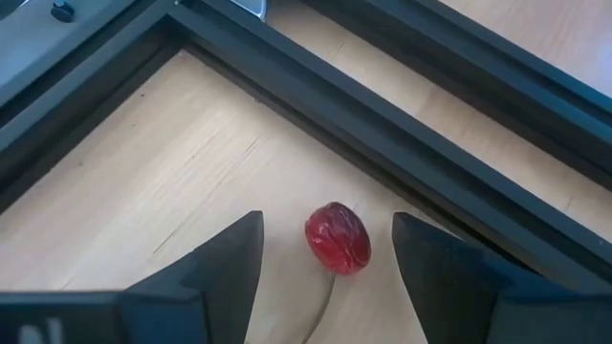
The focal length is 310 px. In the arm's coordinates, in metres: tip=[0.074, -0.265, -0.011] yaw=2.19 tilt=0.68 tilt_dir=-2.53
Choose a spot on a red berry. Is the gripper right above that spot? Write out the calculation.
Red berry: at (337, 238)
Going straight down, the gripper lands at: (338, 225)
Offset right in the picture ~ -0.001 m
Offset up in the picture ~ -0.004 m
Picture right, in the arm's axes = (cos(yaw), sin(yaw)) = (cos(2.19), sin(2.19)) = (-0.580, 0.814)
Picture up, in the arm's axes = (-sin(yaw), cos(yaw)) = (-0.814, -0.580)
Move = offset right * picture right + offset up * picture up = -0.001 * (-0.580, 0.814) + (-0.004) * (-0.814, -0.580) = (0.004, 0.002) m
Target = tip + move = (0.074, -0.265) + (0.004, 0.002) = (0.078, -0.263) m
Length of the move = sqrt(0.004**2 + 0.002**2) = 0.004 m
Lined up (within 0.02 m)? 0.004 < 0.02, so yes
